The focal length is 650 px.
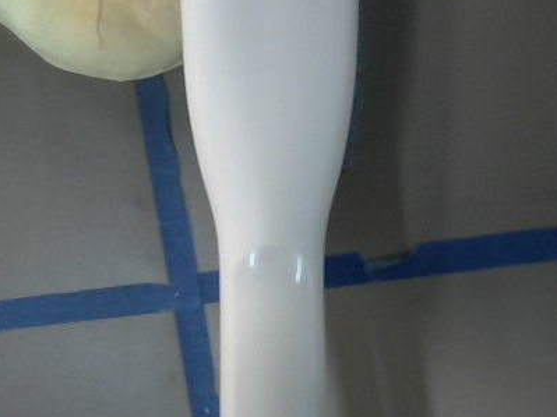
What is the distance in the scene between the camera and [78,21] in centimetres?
17.1

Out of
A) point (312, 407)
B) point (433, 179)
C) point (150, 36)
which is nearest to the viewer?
point (312, 407)

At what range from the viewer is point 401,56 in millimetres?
190

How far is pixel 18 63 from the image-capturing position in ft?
0.642

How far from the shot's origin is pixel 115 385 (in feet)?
0.667

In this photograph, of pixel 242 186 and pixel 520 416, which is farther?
pixel 520 416

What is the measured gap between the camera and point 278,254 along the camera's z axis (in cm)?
13.9

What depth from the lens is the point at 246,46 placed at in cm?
14.0

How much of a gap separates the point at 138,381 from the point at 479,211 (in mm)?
116

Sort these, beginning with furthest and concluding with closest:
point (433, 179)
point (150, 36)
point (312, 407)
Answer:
point (433, 179), point (150, 36), point (312, 407)

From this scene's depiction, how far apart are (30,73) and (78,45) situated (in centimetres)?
3.2

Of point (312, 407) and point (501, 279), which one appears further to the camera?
point (501, 279)

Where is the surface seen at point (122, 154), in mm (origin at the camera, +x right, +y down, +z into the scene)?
(-48, -17, 197)

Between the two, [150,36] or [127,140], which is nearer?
[150,36]

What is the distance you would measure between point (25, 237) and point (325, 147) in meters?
0.109

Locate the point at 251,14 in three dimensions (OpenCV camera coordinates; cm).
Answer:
(-0.6, -4.1, 14.1)

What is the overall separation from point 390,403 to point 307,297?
78mm

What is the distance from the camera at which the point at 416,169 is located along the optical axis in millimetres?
193

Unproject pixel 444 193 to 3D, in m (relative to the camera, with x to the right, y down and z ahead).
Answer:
(0.048, -0.004, 0.193)

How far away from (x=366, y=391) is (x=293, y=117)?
9.8 cm

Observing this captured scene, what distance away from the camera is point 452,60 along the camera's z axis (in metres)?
0.190

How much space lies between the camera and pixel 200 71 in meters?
0.145
